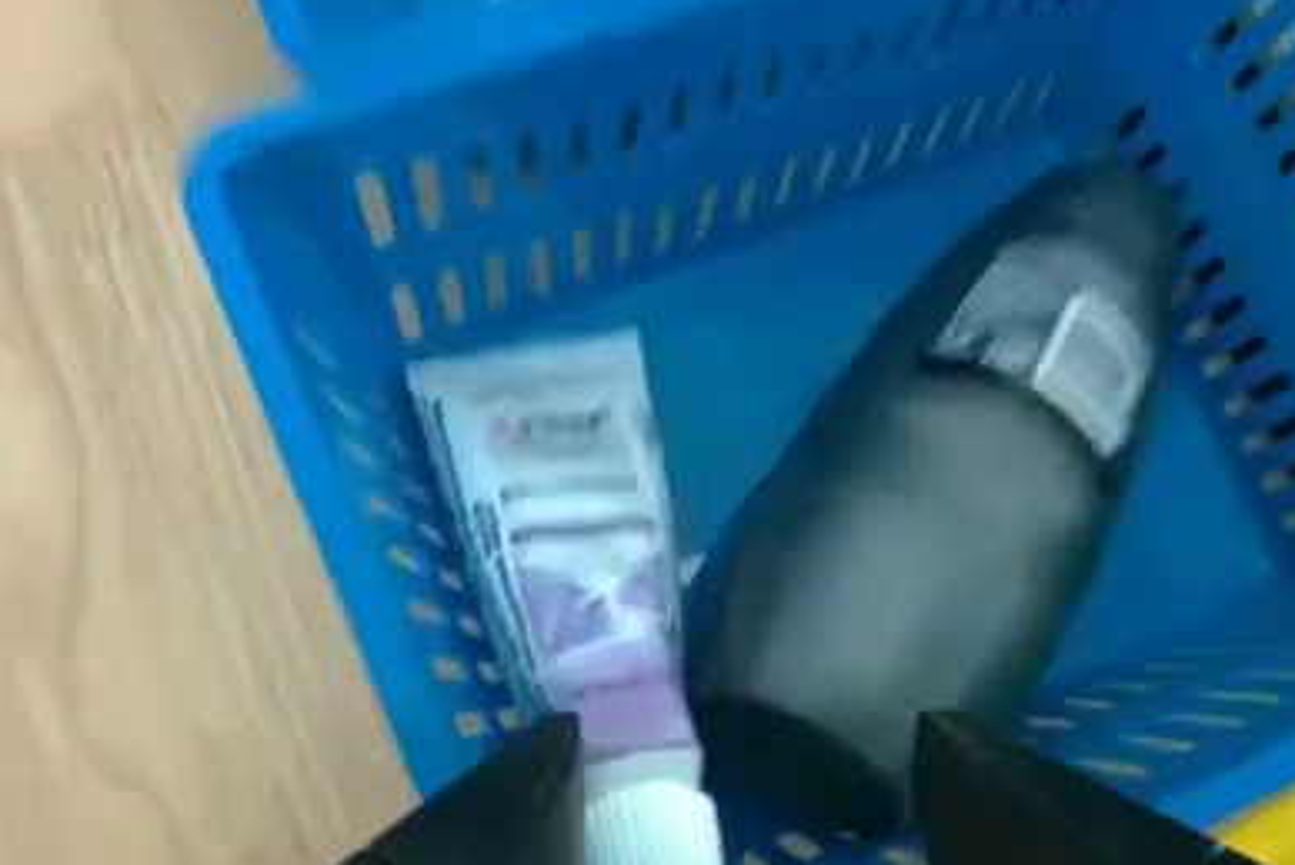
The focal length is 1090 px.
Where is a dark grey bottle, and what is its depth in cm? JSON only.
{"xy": [899, 569], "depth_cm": 13.0}
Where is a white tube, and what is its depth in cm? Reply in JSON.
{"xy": [539, 412], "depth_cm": 14.5}
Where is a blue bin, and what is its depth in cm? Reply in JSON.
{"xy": [699, 175], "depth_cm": 16.0}
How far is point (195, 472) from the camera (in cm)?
16.7
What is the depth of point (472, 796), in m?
0.083
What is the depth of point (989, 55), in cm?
16.3
